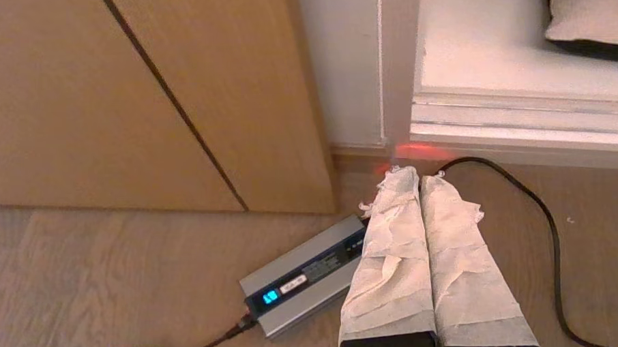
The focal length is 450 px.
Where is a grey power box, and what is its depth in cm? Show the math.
Pixel: (291, 288)
Edge pixels: (295, 248), (327, 302)
Apparent span = √((327 − 295)² + (302 − 248)²) = 63 px
True span ≈ 10.2 cm
Depth = focal length × true span ÷ apparent span = 450 × 10.2 ÷ 63 = 72.9 cm
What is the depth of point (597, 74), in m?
0.829
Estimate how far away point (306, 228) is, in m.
0.792
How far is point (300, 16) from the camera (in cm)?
44.0
